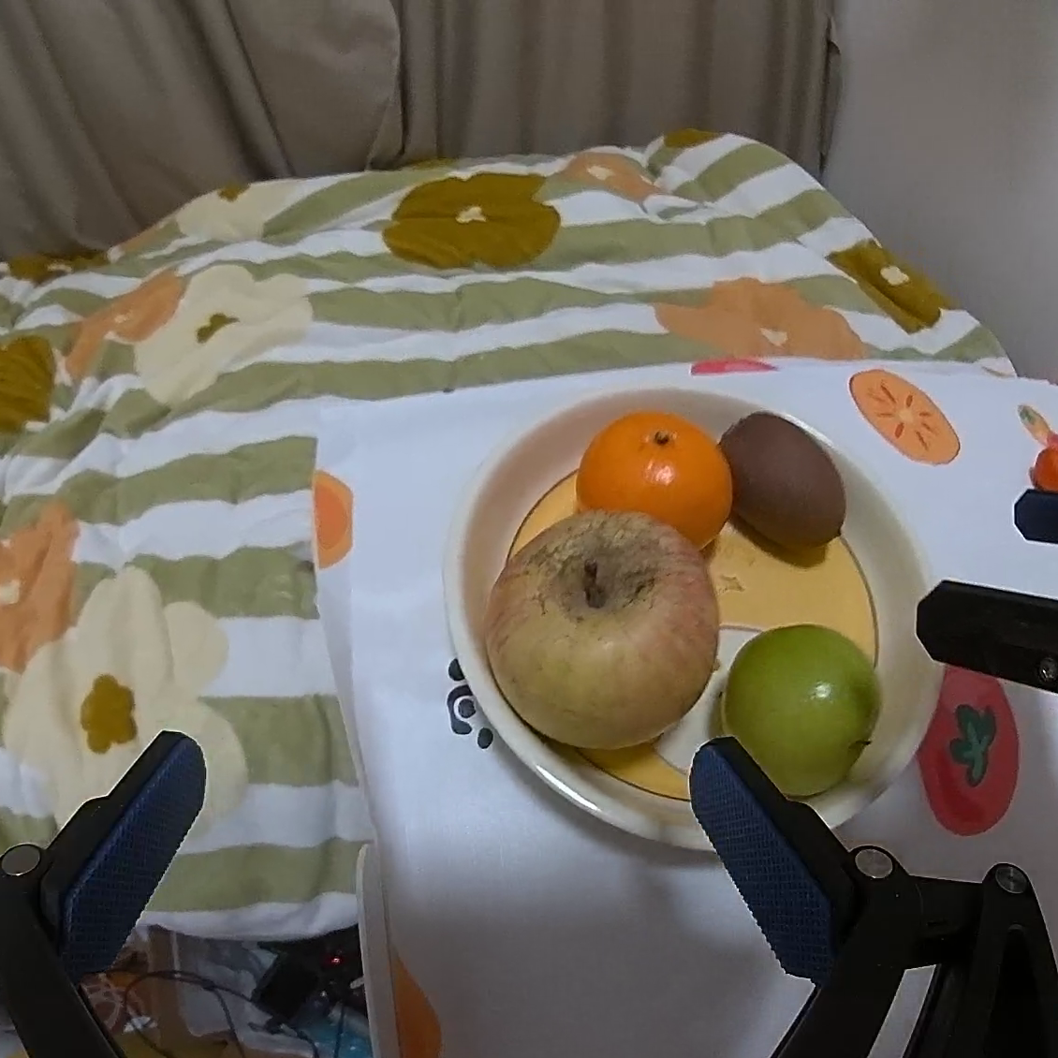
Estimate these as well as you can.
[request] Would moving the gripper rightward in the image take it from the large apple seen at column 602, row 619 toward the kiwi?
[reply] yes
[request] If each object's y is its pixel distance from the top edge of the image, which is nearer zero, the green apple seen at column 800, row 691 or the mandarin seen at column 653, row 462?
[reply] the mandarin
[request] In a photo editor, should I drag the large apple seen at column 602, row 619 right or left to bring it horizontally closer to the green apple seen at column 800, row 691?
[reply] right
